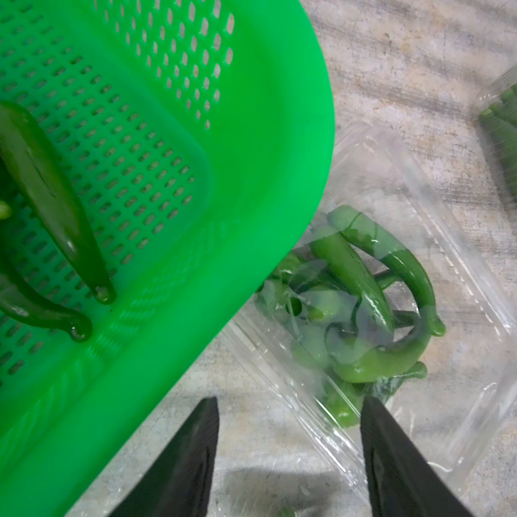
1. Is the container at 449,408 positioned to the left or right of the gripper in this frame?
Looks like right.
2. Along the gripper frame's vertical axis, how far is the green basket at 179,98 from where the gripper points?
Move 8.7 cm up.
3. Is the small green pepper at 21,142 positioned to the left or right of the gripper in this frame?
Looks like left.
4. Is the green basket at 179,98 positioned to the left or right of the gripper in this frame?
Looks like left.
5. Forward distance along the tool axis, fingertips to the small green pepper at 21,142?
That'd be 7.8 cm.
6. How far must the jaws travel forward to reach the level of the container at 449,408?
9.2 cm from the fingertips.
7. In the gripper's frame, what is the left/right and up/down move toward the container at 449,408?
Move 12.6 cm right and 12.0 cm down.
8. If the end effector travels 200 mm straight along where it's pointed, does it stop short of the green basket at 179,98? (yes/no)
No
